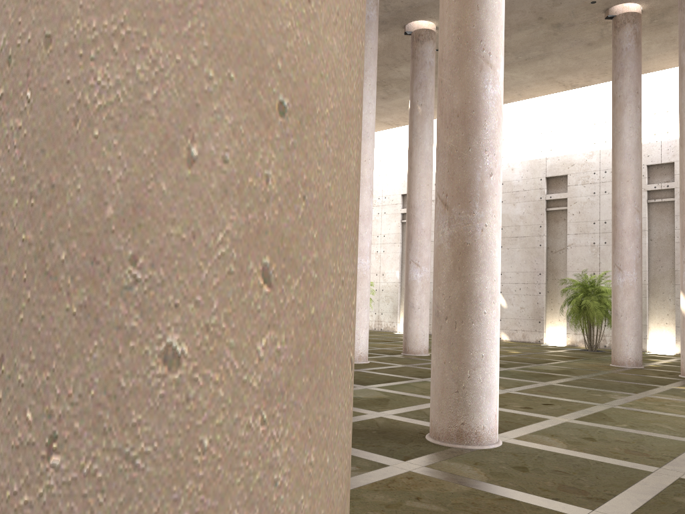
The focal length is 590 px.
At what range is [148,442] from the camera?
0.80m

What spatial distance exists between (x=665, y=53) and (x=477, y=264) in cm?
1819

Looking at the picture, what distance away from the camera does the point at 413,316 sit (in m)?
18.2

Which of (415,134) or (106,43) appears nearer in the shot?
(106,43)

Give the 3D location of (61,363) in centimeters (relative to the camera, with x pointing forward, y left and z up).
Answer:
(79, 37, -14)

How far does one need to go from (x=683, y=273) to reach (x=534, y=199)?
39.9ft

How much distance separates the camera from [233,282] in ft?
2.81

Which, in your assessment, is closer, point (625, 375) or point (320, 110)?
point (320, 110)

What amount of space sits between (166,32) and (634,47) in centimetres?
1948

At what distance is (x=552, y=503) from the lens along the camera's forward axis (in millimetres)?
4861

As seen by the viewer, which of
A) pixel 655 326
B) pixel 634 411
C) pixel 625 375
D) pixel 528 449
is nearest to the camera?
pixel 528 449

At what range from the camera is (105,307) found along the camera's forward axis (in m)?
0.80

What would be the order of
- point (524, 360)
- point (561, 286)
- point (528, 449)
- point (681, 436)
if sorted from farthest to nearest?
1. point (561, 286)
2. point (524, 360)
3. point (681, 436)
4. point (528, 449)

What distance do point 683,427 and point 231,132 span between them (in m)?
9.20

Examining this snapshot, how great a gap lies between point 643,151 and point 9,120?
86.4 feet

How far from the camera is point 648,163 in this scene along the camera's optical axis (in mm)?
23503

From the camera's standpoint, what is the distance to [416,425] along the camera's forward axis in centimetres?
774

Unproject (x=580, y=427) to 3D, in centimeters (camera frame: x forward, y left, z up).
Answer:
(798, -321, -230)

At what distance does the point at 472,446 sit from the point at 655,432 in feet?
9.83

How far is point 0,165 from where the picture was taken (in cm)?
82

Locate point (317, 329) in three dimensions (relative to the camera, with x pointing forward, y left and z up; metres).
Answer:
(0.97, 0.04, -0.12)

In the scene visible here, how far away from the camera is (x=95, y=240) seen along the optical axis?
799mm

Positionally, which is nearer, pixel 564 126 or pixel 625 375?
pixel 625 375
